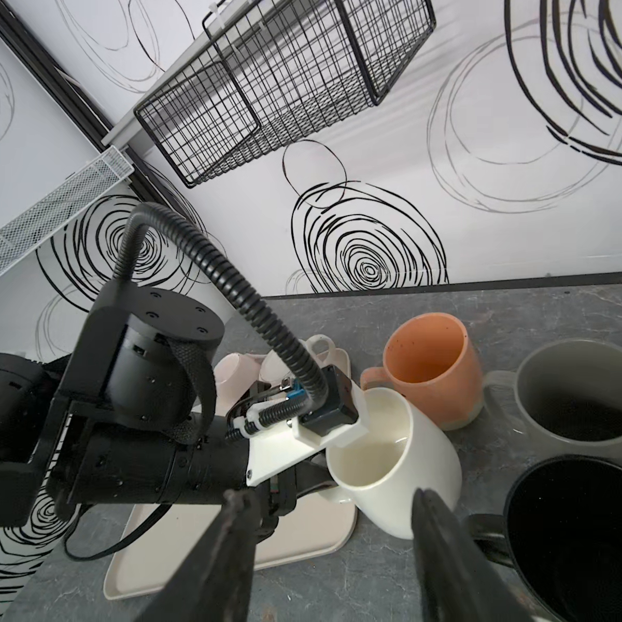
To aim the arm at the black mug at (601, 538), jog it 199 mm right and 168 mm down.
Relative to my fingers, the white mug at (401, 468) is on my right.
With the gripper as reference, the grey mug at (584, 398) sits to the right.
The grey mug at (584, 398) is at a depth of 284 mm.
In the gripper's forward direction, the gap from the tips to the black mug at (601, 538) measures 93 mm.
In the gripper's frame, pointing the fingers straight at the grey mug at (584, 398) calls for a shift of 208 mm right and 101 mm down.
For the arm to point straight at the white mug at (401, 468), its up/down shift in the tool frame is 105 mm down.
